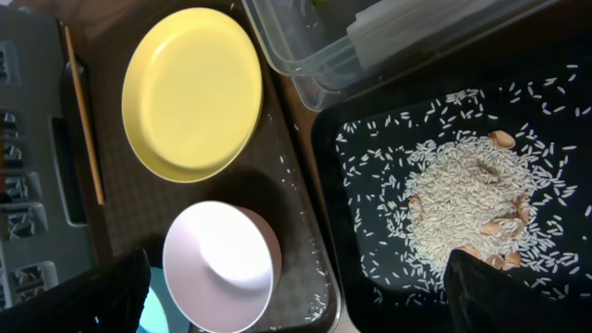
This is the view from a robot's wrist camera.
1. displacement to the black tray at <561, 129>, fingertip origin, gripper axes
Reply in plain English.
18.9 centimetres to the right, 0.7 centimetres up and 13.2 centimetres forward in the hand's frame.
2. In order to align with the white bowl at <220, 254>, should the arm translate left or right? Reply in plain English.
left
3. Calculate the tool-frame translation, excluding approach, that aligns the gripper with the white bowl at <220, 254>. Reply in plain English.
In gripper coordinates, pointing the fingers straight at the white bowl at <220, 254> calls for a shift of 7.8 centimetres to the left and 14.5 centimetres down.
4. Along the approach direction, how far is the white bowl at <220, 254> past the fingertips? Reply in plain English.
Close to 17.5 centimetres.
